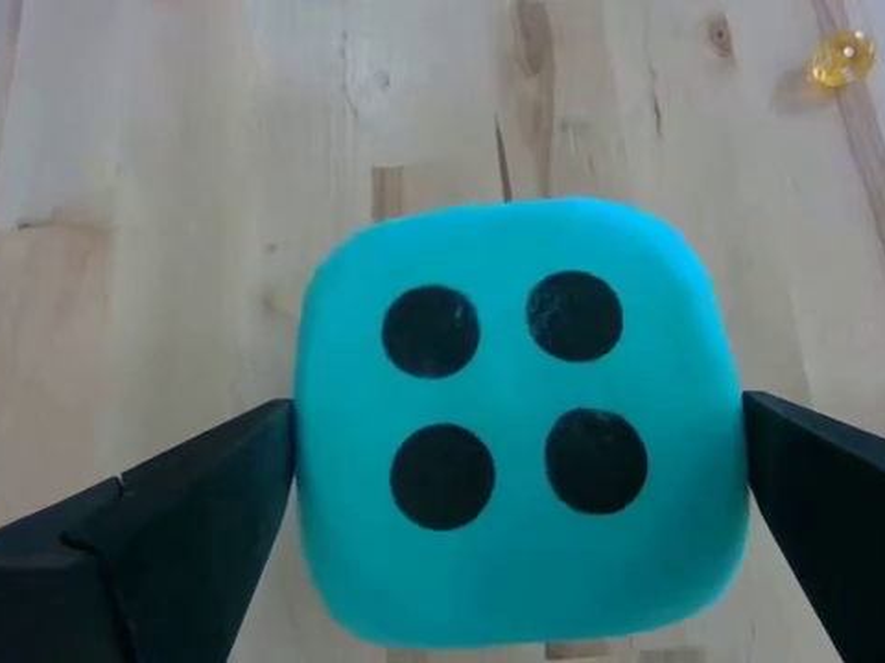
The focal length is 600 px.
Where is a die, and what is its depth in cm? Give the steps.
Position in the image: (524, 487)
Endpoints: (298, 438), (739, 407)
Size in the image = sqrt((739 - 298)**2 + (438 - 407)**2) = 442 px
Real size ~ 7.6 cm
Distance = focal length * real size / size in the image = 600 * 7.6 / 442 = 10.3 cm
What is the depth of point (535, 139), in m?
0.207
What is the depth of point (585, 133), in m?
0.207
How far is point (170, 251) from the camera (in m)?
0.199
